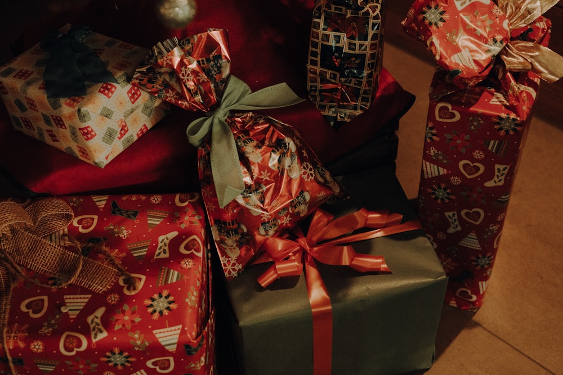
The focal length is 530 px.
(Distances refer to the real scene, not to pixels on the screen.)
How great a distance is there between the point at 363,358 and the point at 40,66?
82 centimetres

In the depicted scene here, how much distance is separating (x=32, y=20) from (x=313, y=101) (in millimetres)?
1298

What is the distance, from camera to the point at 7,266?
2.84 feet

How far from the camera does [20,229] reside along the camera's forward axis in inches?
35.2

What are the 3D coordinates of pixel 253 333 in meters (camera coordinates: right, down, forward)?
(-0.05, 0.25, 0.91)

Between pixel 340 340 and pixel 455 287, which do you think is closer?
pixel 340 340

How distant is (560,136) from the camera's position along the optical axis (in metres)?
1.51

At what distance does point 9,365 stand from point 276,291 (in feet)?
1.44

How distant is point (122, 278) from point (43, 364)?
0.17 m

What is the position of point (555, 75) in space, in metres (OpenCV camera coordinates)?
(0.45, -0.18, 0.87)

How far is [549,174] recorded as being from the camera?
143 cm

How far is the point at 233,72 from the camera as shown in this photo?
114 centimetres

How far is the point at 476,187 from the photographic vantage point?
3.21 ft

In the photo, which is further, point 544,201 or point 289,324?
point 544,201

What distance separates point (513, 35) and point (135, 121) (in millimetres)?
701

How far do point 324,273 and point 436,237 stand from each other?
0.29 m

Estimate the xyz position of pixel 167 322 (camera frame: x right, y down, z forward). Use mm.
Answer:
(-180, 214, 842)

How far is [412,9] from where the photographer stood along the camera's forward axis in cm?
87

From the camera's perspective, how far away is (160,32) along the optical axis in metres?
1.18

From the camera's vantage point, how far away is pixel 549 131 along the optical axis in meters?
1.52

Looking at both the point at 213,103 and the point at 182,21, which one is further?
the point at 182,21
